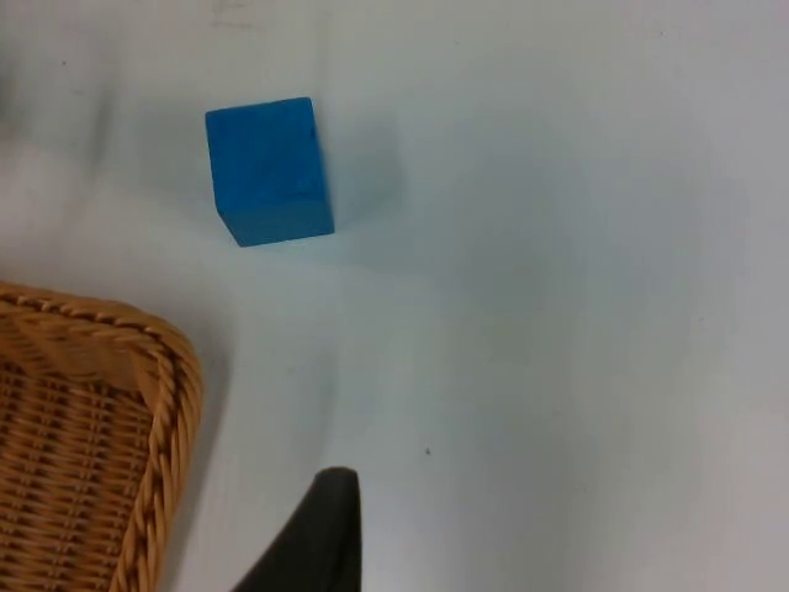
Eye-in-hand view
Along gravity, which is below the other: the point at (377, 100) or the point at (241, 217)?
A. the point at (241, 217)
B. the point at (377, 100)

B.

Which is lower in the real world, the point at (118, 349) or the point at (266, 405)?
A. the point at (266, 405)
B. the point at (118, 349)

A.

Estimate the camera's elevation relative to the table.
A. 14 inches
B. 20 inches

A.

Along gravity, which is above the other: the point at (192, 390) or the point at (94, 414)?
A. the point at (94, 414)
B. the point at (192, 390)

B.

